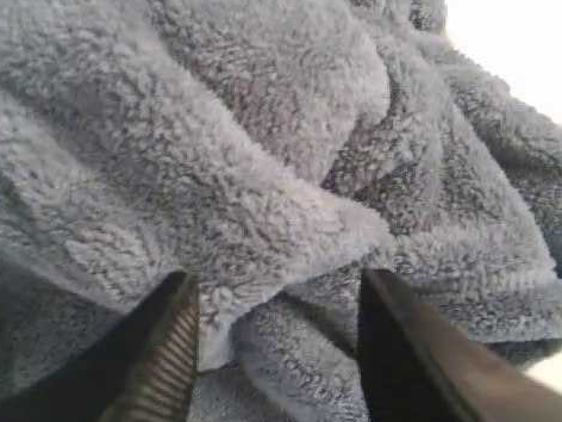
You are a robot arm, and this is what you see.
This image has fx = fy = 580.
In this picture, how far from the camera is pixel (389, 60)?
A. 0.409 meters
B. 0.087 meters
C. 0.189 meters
C. 0.189 meters

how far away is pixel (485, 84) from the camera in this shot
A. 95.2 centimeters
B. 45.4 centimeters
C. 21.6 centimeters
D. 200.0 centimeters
C. 21.6 centimeters

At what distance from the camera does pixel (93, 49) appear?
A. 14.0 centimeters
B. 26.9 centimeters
A. 14.0 centimeters

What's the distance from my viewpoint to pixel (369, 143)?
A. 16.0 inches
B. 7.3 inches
B. 7.3 inches

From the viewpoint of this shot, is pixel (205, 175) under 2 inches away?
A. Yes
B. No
B. No

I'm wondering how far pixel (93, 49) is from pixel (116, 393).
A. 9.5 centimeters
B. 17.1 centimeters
A. 9.5 centimeters

